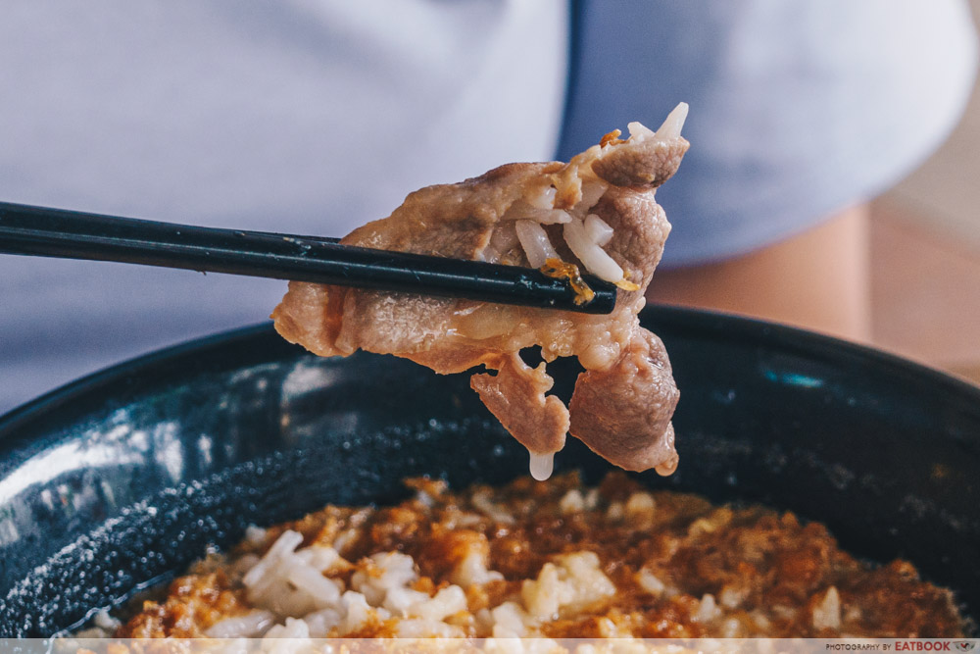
The physical width of the cooked pork slice at <493, 336> comes out to 5.3 cm.
The estimate for the length of the food in bowl at <548, 573> is 15.2 cm.
In the comparison between the cooked pork slice at <493, 336> and the food in bowl at <548, 573>, the closer to the camera is the cooked pork slice.
